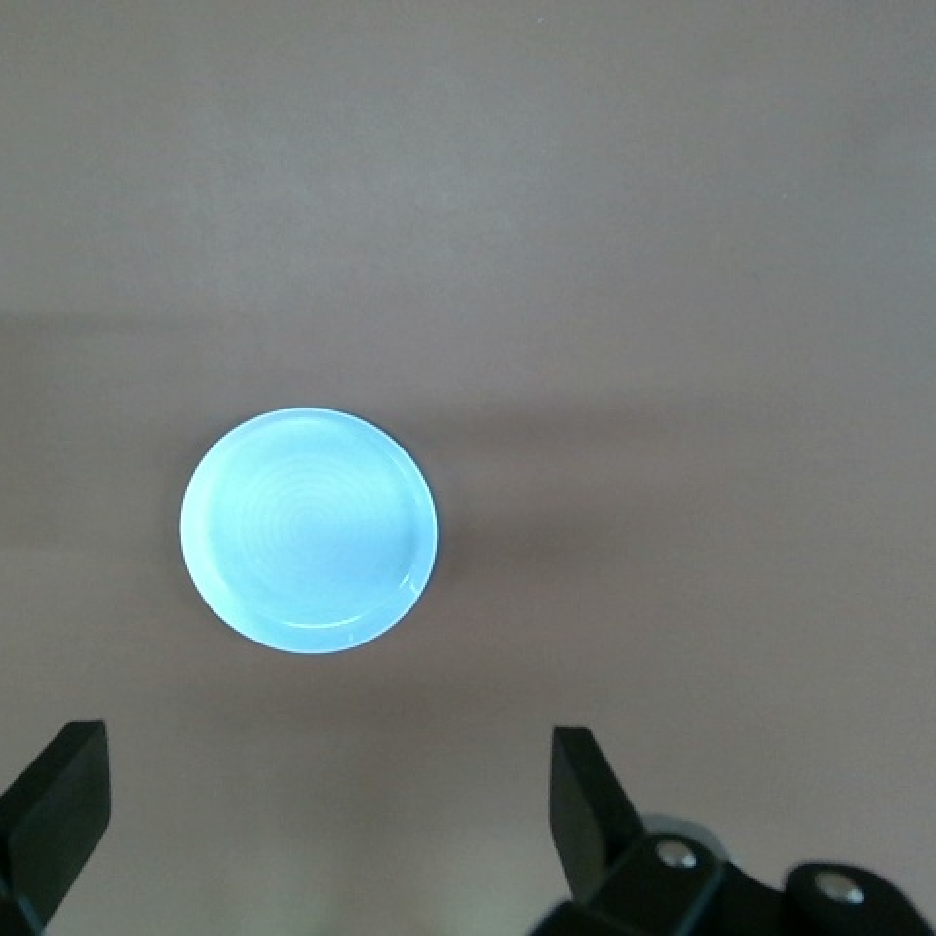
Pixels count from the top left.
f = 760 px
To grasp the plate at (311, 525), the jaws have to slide left.
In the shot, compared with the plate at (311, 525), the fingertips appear lower.
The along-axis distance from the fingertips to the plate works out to 39.6 cm.
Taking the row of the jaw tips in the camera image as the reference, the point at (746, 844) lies below it.
